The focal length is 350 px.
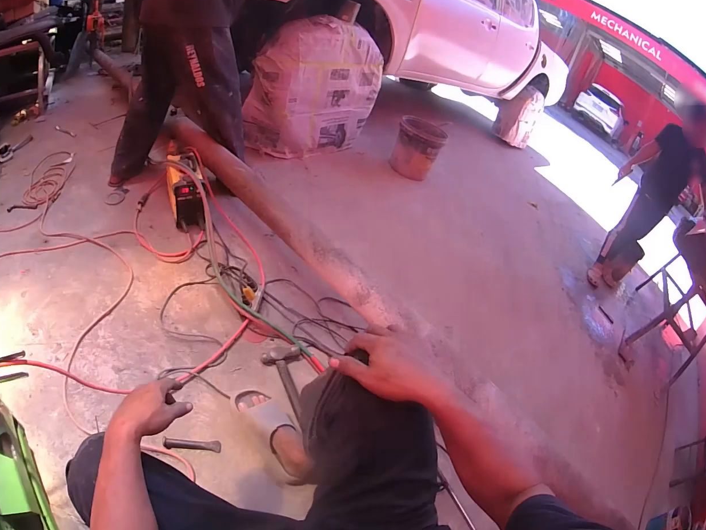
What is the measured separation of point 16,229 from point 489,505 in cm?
173.2

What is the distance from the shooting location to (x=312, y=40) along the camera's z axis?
1.39 meters

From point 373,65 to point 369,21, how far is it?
1.187ft

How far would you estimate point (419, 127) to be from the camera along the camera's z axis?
198.4cm

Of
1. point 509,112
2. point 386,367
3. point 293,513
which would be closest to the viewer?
point 386,367

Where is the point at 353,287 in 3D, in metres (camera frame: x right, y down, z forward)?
(0.002, 0.062, 0.975)

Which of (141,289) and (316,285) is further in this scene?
(316,285)

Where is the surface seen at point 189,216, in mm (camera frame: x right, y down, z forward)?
(-603, -187, 1189)

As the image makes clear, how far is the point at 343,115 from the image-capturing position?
6.163ft

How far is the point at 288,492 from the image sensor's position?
0.70 meters

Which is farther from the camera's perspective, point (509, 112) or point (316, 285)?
point (509, 112)

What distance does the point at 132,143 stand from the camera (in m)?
1.22

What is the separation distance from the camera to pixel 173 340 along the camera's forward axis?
0.92 m

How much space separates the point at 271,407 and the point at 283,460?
0.428 ft

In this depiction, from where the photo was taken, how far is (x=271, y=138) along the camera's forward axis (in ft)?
5.71

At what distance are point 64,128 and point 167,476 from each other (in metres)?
2.24

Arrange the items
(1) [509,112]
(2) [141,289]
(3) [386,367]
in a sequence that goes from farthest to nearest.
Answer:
(1) [509,112]
(2) [141,289]
(3) [386,367]

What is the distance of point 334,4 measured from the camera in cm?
139.4

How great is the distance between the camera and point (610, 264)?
2.05 m

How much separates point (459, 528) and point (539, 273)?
1469 millimetres

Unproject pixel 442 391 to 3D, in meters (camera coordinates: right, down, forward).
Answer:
(0.106, 0.144, 0.375)

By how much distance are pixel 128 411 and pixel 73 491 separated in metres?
0.17
